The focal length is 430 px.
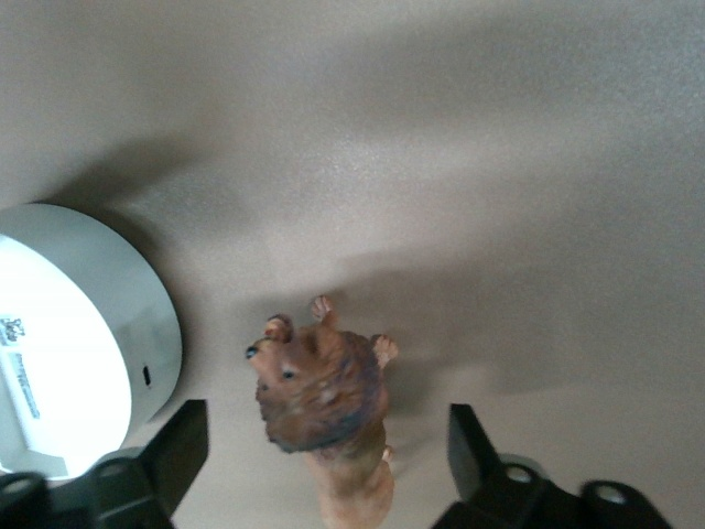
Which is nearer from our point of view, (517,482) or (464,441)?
(517,482)

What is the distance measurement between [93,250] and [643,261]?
7.99 inches

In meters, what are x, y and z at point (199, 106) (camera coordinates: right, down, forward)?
(-0.058, -0.061, 0.158)

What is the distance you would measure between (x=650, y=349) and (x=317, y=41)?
0.163 metres

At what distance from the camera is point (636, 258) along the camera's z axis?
0.148 m

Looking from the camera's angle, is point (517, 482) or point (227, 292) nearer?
point (517, 482)

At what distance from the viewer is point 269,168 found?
0.161 metres

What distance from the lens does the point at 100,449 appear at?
0.177 meters

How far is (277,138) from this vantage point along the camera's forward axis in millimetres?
157

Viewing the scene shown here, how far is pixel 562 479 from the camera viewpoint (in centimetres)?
18.1

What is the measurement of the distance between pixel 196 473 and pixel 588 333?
14.8 centimetres

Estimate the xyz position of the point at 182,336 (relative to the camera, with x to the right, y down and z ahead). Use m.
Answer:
(-0.078, 0.030, 0.192)

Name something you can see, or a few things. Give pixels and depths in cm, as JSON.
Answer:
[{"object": "lion statue", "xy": [324, 402], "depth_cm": 10.5}, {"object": "white round disc", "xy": [76, 342], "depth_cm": 16.0}]

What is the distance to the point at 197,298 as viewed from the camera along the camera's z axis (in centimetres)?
18.4

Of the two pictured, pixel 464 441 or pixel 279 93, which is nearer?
pixel 464 441

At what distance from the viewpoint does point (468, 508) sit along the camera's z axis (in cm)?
8.7

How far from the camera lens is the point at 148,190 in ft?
0.564

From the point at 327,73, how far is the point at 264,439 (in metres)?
0.162
